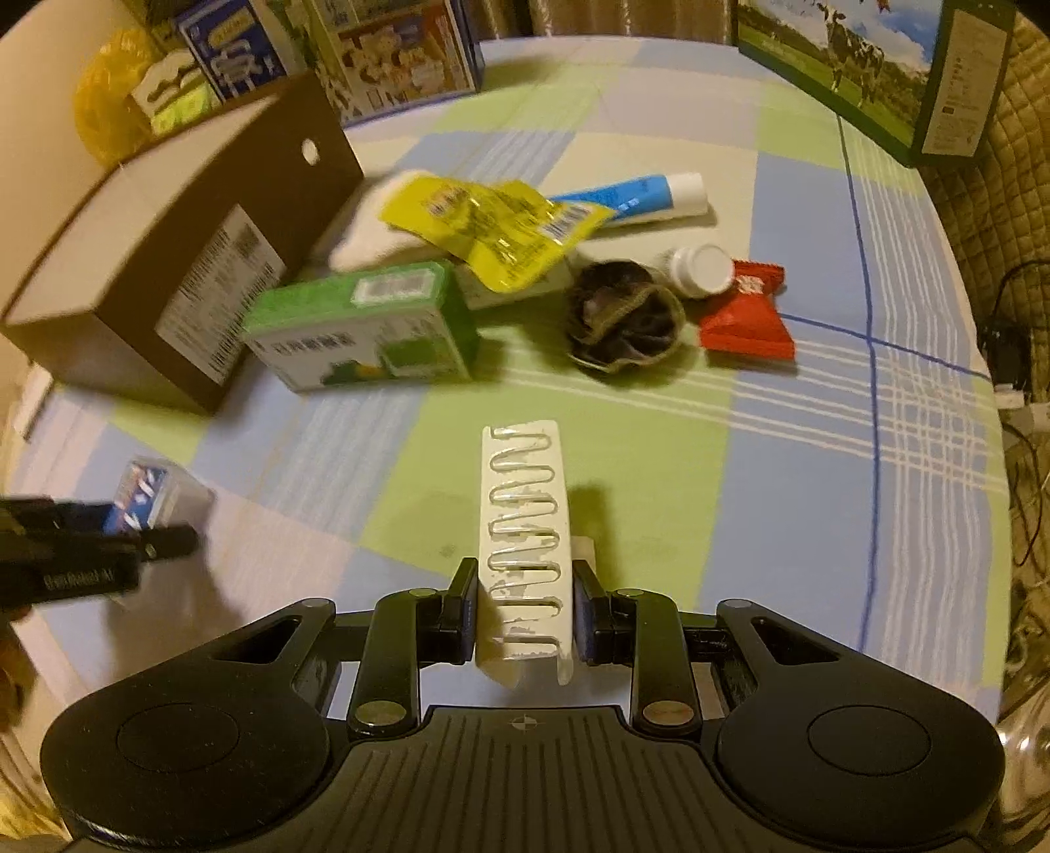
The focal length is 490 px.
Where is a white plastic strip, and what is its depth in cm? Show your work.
Location: (525, 532)
Opposite edges: (478, 552), (573, 552)
Size in the image = 573 - 478 = 95 px
Physical size ≈ 2.6 cm
Distance = focal length · physical size / size in the image = 490 · 2.6 / 95 = 13.4 cm
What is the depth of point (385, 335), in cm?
22.0
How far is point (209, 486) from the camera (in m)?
0.251
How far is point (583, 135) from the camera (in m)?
0.336
